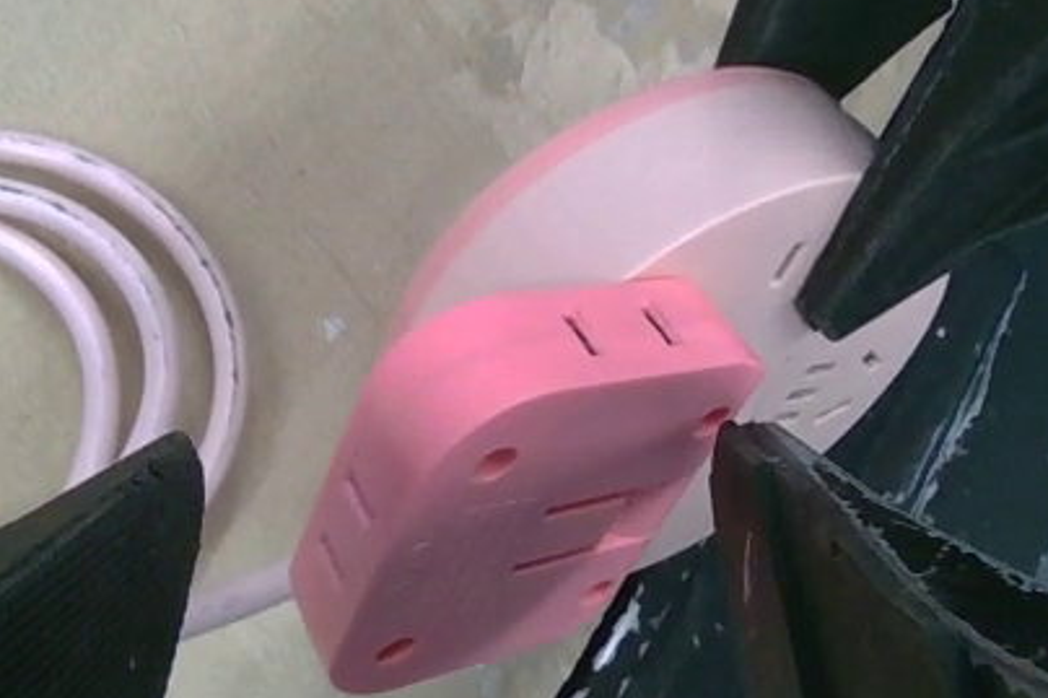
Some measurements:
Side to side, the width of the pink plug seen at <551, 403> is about three inches.
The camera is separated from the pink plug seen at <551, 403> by five inches.
